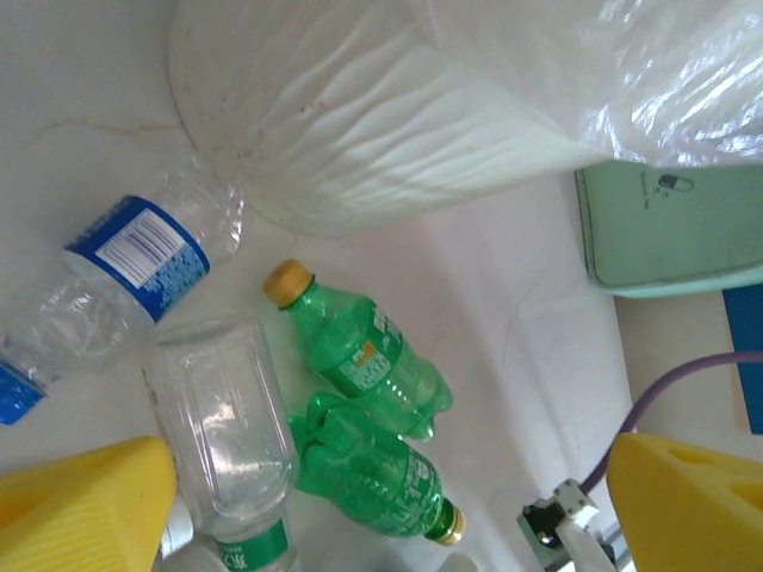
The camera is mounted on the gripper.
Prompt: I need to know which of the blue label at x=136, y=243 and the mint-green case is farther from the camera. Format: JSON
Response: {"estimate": "mint-green case"}

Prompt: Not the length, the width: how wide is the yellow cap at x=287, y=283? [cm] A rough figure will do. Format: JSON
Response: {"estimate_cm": 3}

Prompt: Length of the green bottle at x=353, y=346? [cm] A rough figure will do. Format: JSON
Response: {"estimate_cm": 15}

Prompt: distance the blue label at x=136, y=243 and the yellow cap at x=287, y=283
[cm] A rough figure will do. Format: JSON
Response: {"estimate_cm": 9}

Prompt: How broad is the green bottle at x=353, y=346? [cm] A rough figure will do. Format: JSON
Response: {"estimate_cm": 6}

